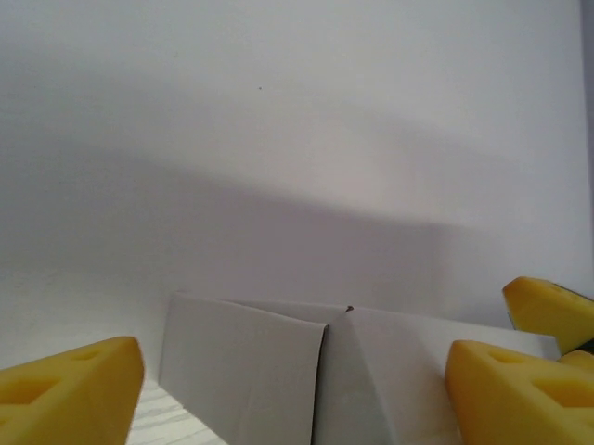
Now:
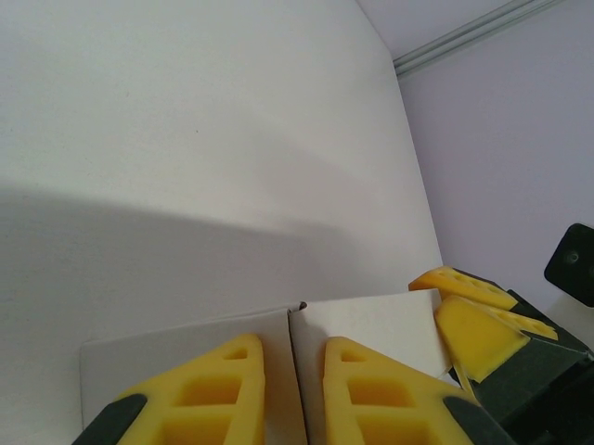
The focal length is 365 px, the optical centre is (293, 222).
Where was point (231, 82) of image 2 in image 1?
[304, 30]
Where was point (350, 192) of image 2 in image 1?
[452, 154]
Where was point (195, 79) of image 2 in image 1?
[257, 32]
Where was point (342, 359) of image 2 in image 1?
on the gripper
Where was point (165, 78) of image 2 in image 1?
[219, 36]
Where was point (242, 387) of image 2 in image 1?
on the gripper
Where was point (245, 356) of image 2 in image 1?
on the gripper
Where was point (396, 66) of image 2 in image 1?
out of view
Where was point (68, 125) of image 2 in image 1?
[103, 107]
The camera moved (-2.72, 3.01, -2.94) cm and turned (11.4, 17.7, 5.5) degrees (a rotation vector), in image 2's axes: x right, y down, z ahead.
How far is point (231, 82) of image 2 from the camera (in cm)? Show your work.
In image 1: (304, 30)
Lens distortion: small
Without the rotation = (304, 30) rotated by (-11.4, -17.7, -5.5) degrees = (177, 114)
Parallax in x = 177 - 231 = -54 px
Pixels from centre = 177 - 293 = -116 px
Depth = (focal length * move right - pixels from centre * move ahead) / parallax = (365 * (-2.72) - (-116) * (-2.94)) / (-54) = (-992.8 - 341.04) / (-54) = -1333.84 / (-54) = 24.7 cm
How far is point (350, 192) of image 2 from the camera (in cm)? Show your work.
In image 1: (452, 154)
Lens distortion: small
Without the rotation = (452, 154) rotated by (-11.4, -17.7, -5.5) degrees = (325, 222)
Parallax in y = 222 - 192 = 30 px
Pixels from centre = 222 - 222 = 0 px
Depth = (focal length * move down - pixels from centre * move ahead) / parallax = (365 * 3.01 - 0 * (-2.94)) / 30 = (1098.65 - 0) / 30 = 1098.65 / 30 = 36.6 cm
